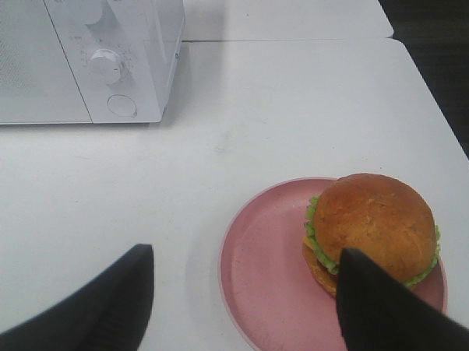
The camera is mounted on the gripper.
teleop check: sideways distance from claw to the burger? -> 0.101 m to the right.
